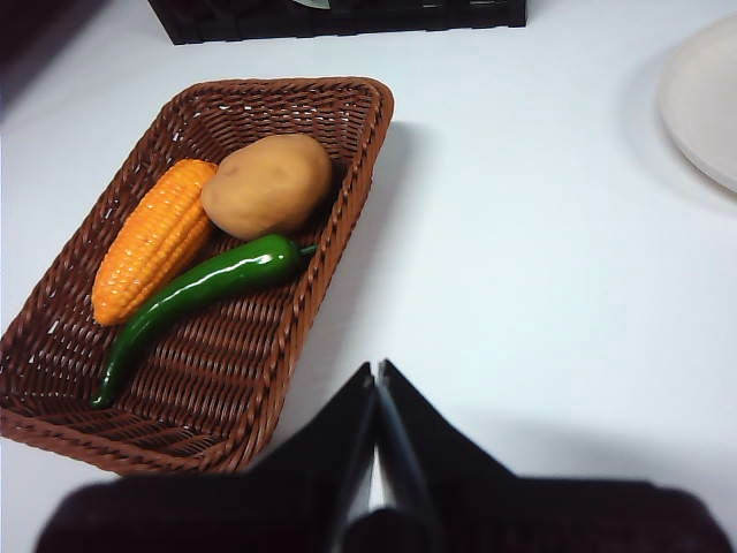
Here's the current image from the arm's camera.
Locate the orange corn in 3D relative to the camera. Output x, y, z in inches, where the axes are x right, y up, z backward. (-5.5, 1.2, -13.6)
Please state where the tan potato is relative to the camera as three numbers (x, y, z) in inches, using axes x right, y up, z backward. (-2.7, 2.2, -13.0)
